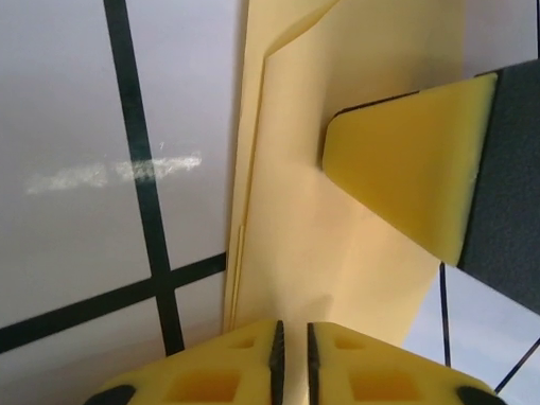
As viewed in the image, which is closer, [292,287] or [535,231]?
[535,231]

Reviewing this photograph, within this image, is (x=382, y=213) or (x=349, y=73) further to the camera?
(x=349, y=73)

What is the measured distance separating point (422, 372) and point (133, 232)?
5.6 centimetres

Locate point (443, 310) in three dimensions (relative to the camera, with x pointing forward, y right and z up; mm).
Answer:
(149, 63, -39)

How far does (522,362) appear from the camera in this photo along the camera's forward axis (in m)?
0.201

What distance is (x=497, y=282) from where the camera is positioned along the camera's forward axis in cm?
7.4

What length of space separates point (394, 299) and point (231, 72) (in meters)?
0.085

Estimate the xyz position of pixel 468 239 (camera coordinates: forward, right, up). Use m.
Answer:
(0.075, 0.036, -0.007)

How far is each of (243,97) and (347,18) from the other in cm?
4.0

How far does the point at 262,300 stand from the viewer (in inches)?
3.82

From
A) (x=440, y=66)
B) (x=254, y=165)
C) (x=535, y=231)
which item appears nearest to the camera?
(x=535, y=231)

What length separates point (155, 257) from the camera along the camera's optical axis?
8.1 cm

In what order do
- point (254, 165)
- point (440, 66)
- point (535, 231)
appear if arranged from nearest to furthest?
point (535, 231)
point (254, 165)
point (440, 66)

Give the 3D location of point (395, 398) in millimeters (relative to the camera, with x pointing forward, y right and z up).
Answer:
(72, 22, -34)

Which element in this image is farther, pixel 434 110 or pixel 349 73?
pixel 349 73

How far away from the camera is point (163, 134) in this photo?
0.080m

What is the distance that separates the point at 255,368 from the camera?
7.0 centimetres

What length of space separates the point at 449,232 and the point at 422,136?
0.061 feet

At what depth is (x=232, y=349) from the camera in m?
0.078

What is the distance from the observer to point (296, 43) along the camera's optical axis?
0.312 feet

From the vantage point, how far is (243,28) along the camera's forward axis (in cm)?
8.9

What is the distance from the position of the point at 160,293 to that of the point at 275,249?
0.092 feet

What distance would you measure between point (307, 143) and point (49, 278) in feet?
0.198
